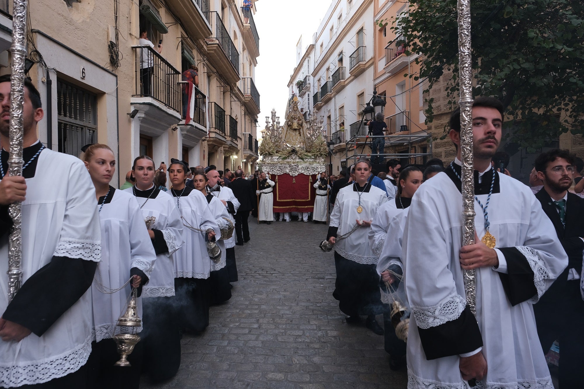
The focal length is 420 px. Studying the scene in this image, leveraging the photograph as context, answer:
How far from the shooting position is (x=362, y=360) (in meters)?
3.75

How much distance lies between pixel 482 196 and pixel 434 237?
1.20 ft

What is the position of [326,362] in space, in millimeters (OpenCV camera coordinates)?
(312, 1500, 3721)

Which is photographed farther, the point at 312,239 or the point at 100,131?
the point at 312,239

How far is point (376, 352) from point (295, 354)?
0.76 meters

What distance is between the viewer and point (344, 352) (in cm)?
391

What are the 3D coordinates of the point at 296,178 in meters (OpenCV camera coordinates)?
(0.17, -0.63, 15.98)

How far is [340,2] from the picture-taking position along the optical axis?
1083 inches

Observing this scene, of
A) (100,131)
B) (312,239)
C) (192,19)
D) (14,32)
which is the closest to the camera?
(14,32)

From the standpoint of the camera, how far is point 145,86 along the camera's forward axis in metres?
10.0

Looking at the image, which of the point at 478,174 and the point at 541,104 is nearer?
the point at 478,174

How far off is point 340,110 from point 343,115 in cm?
136

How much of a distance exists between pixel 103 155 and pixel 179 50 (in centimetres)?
1101

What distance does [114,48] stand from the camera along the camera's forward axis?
27.6 feet

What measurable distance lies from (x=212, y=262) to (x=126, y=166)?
4996 mm

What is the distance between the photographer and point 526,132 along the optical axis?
6340mm

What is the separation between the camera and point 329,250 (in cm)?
471

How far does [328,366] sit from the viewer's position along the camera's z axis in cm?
363

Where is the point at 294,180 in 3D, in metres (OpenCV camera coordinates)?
(0.08, -0.54, 15.95)

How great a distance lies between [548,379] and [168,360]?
2.66 meters

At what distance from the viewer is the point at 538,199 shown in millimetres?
3021

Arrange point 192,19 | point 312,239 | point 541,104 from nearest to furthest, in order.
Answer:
point 541,104 → point 312,239 → point 192,19
